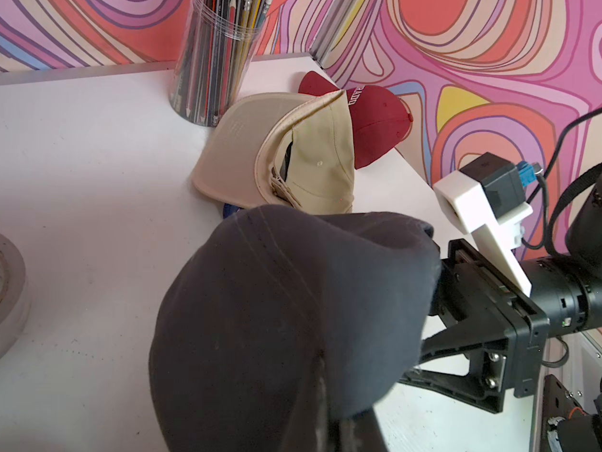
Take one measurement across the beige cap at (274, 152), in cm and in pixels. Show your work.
Physical size ≈ 21.6 cm
Endpoints: (203, 152), (353, 152)
Size in the image = 353 − 203 = 150 px
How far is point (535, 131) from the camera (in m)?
0.607
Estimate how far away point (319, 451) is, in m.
0.061
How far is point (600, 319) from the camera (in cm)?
24.2
